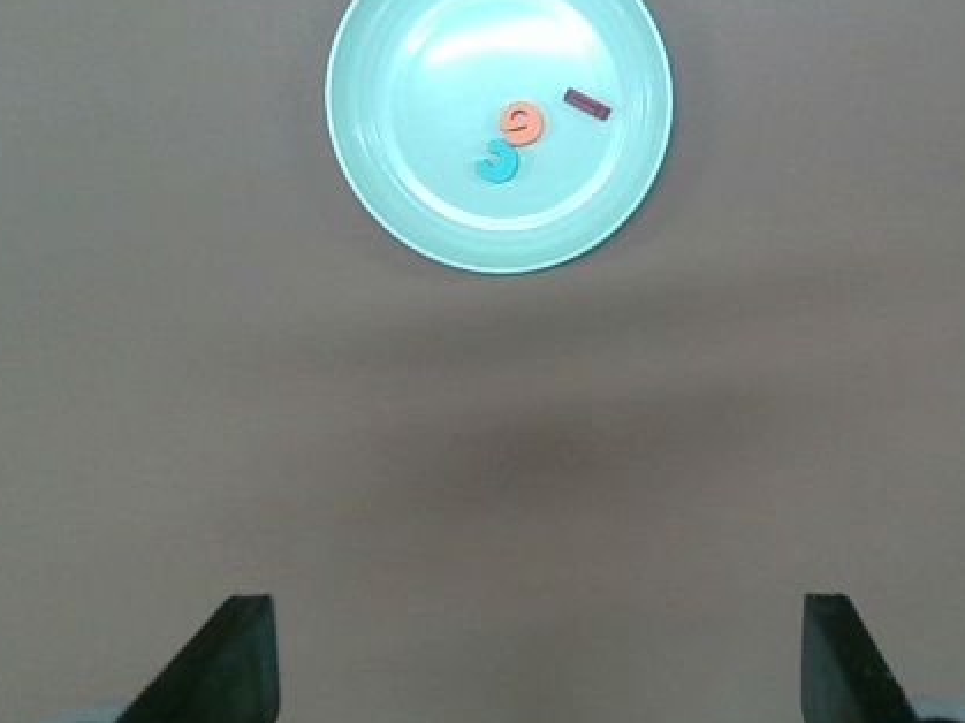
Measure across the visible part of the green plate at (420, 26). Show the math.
Real span ≈ 19.8 cm
Edge pixels: (325, 97), (673, 97)
Apparent span = 673 − 325 = 348 px
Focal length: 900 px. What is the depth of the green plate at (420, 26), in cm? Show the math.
Depth = focal length × real span ÷ apparent span = 900 × 19.8 ÷ 348 = 51.2 cm
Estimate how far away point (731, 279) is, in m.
0.56
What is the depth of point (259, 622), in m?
0.14
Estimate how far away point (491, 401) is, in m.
0.57
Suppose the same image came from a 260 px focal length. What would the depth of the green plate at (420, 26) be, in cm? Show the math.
Depth = focal length × real span ÷ apparent span = 260 × 19.8 ÷ 348 = 14.8 cm
